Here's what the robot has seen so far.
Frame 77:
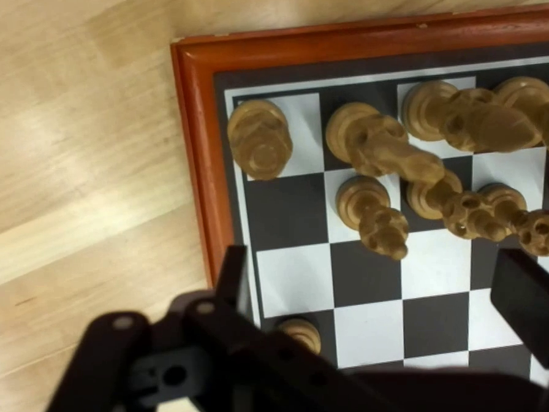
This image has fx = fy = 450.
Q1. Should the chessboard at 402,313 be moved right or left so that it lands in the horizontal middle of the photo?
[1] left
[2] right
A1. [1] left

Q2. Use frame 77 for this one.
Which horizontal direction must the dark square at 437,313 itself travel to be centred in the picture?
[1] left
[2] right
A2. [1] left

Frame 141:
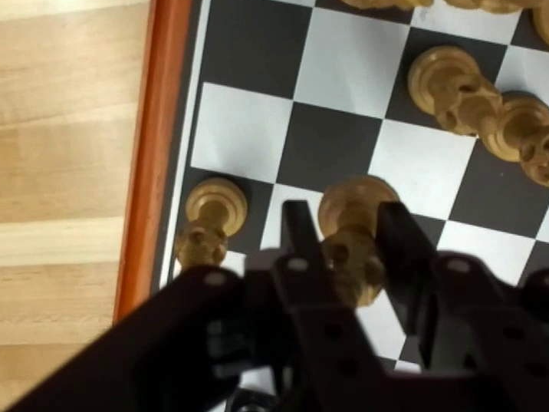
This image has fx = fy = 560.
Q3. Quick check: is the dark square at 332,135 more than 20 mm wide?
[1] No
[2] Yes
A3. [2] Yes

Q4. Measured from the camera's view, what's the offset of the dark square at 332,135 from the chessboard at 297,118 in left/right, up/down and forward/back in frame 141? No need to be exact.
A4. right 15 mm, then down 7 mm, then forward 1 mm

